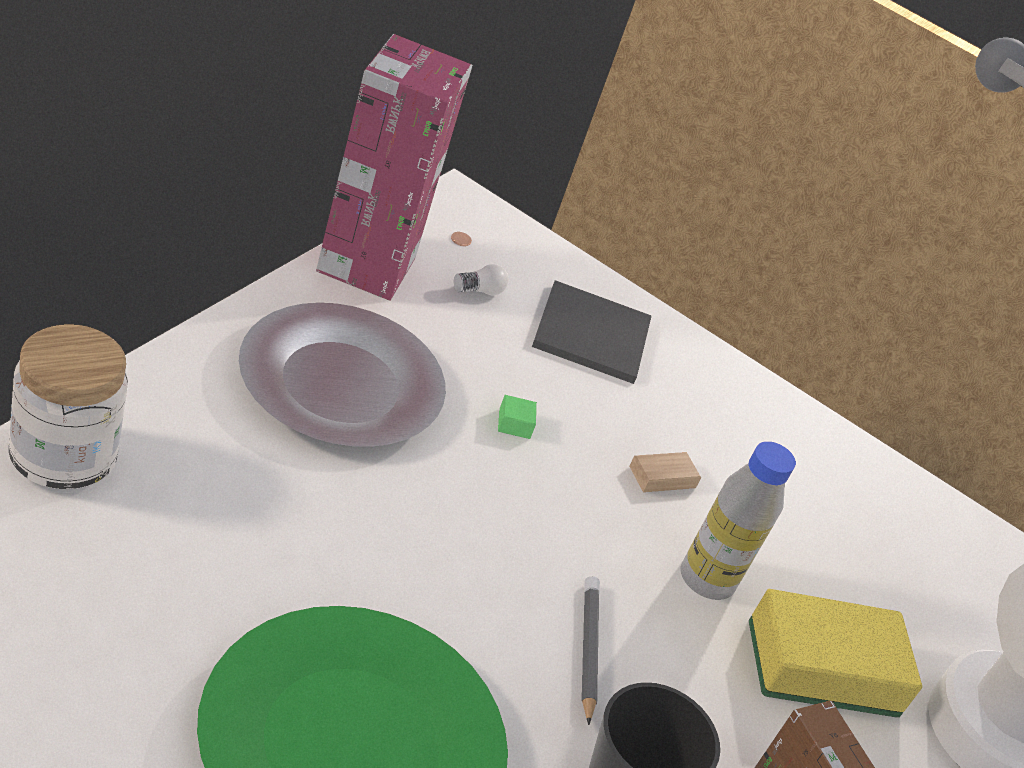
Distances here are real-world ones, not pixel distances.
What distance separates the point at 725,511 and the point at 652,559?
0.282 ft

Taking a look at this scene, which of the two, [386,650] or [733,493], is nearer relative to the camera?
[386,650]

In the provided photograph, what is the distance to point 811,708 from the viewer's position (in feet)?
3.00

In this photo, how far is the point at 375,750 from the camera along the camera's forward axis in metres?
0.90

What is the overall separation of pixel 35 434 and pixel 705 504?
1.677ft

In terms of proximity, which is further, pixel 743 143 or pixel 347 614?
pixel 743 143

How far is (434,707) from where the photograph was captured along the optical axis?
93.3 centimetres

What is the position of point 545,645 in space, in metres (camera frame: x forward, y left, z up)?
(1.004, -0.023, -0.180)

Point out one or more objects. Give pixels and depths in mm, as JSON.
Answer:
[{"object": "bottle", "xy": [738, 523], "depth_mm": 1031}, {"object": "block", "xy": [665, 472], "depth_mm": 1149}]

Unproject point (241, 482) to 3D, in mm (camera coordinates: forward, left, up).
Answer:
(1037, 192, -70)

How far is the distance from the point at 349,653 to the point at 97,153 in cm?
185.8

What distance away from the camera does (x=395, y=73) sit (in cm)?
111.7

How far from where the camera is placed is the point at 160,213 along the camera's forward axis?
251.6 centimetres

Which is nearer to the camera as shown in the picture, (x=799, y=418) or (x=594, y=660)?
(x=594, y=660)

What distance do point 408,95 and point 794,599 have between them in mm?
473

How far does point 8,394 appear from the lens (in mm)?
2112

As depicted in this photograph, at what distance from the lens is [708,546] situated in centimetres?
105.7

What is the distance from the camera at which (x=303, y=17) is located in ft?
10.32
